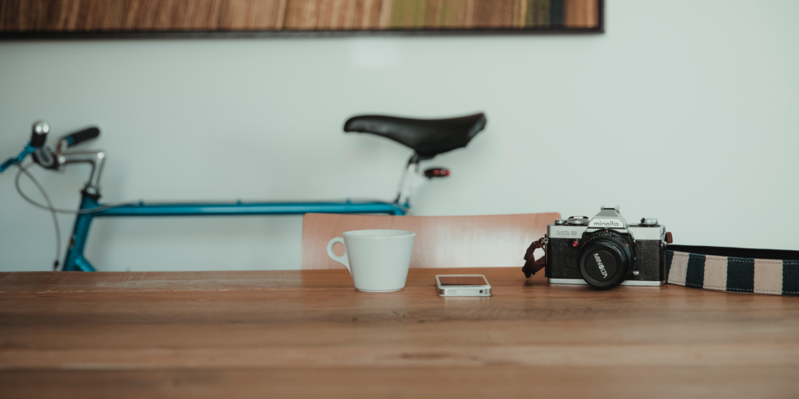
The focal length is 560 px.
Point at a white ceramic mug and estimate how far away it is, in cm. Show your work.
Location: (376, 258)
Edge pixels: (328, 250), (410, 264)
Size in pixels = √((410 - 328)² + (264 - 250)²) = 83 px
Actual size ≈ 9.3 cm
Distance = focal length × actual size / size in pixels = 560 × 9.3 / 83 = 62.7 cm
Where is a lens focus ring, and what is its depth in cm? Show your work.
Location: (605, 259)
Edge pixels: (595, 287), (615, 233)
Size in pixels = √((615 - 595)² + (287 - 233)²) = 58 px
Actual size ≈ 6.5 cm
Distance = focal length × actual size / size in pixels = 560 × 6.5 / 58 = 62.8 cm
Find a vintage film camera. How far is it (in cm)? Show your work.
Location: (607, 250)
Edge pixels: (547, 249), (664, 252)
Size in pixels = √((664 - 547)² + (252 - 249)²) = 117 px
Actual size ≈ 13.8 cm
Distance = focal length × actual size / size in pixels = 560 × 13.8 / 117 = 66.1 cm
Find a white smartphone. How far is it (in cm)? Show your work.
Location: (462, 285)
Edge pixels: (436, 283), (490, 287)
Size in pixels = √((490 - 436)² + (287 - 283)²) = 54 px
Actual size ≈ 6.0 cm
Distance = focal length × actual size / size in pixels = 560 × 6.0 / 54 = 62.2 cm
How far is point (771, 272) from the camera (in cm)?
58.8
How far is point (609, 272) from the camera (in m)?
0.634
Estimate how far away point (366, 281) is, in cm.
62.7
